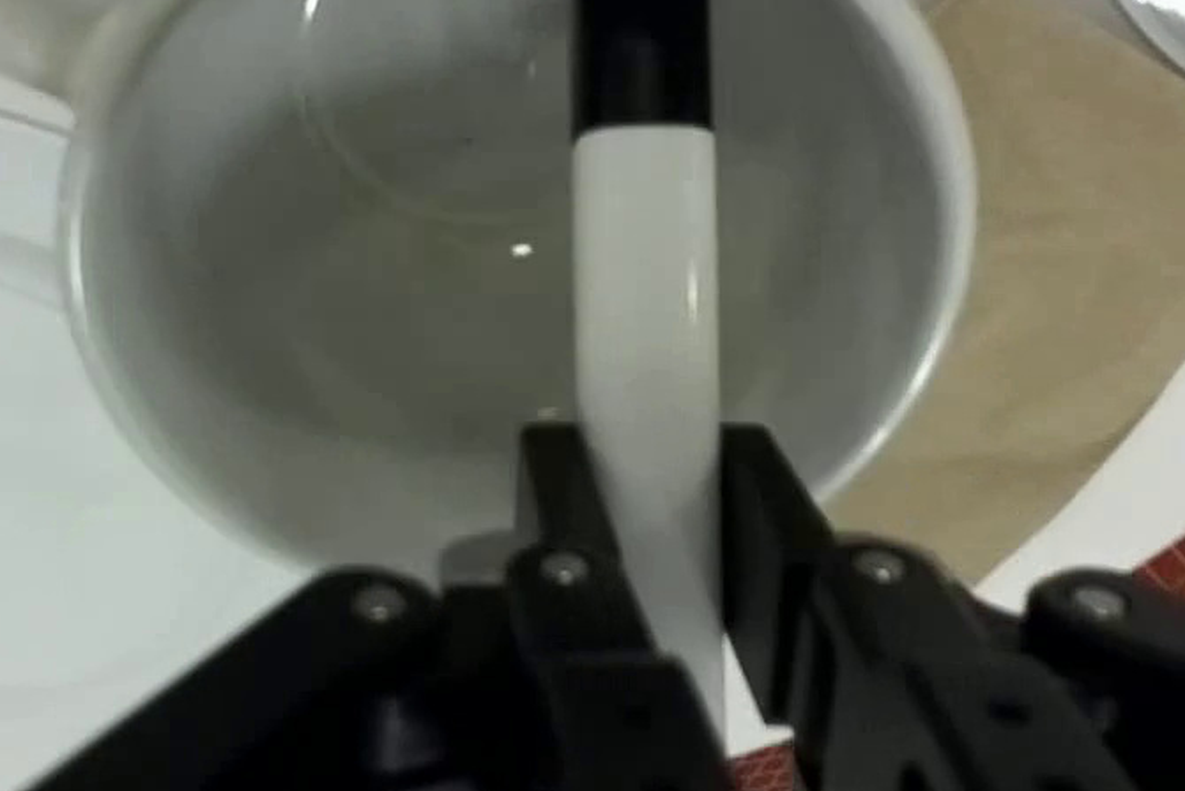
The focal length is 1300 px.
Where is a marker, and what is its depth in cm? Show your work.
Position in the image: (644, 261)
Endpoints: (574, 300), (719, 299)
Size in the image = √((719 − 574)² + (300 − 299)²) = 145 px
Real size ≈ 1.7 cm
Distance = focal length × real size / size in the image = 1300 × 1.7 / 145 = 15.2 cm
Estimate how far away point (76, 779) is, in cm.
9.7
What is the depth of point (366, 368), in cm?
22.1
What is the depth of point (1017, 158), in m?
0.250
